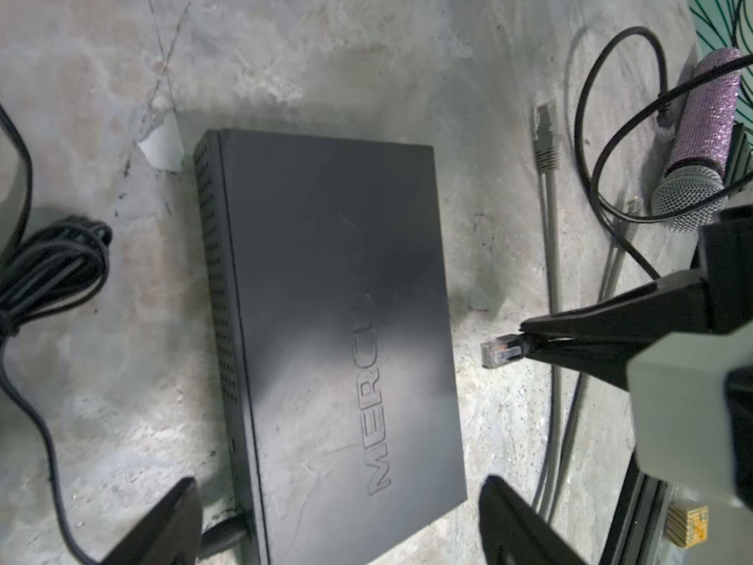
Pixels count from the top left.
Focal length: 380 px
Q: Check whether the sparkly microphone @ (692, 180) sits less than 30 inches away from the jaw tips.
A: yes
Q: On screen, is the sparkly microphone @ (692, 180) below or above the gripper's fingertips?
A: above
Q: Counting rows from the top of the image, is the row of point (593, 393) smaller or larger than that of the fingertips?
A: smaller
